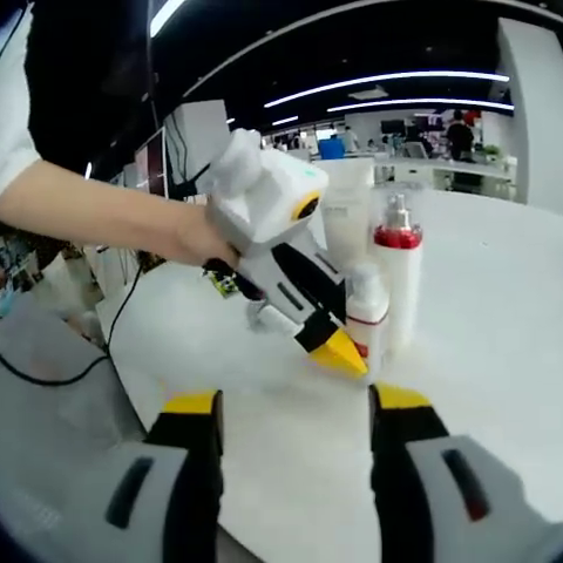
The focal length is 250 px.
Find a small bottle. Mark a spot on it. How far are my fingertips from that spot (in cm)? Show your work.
Where the fingertips would meet: pixel (316, 380), depth ≈ 12.8 cm
Small bottle: pixel (370, 298), depth ≈ 16.3 cm
Ahead = object depth - fingertip depth = 16.3 - 12.8 = 3.5 cm
Right of the fingertips ≈ 4.0 cm
Down from the fingertips ≈ -4.2 cm
Straight-line distance = √(ahead² + right² + down²) = √(3.5² + 4.0² + (-4.2)²) = 6.8 cm
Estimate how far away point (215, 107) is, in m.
3.756
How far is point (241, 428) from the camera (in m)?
0.186
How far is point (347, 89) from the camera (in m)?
4.113
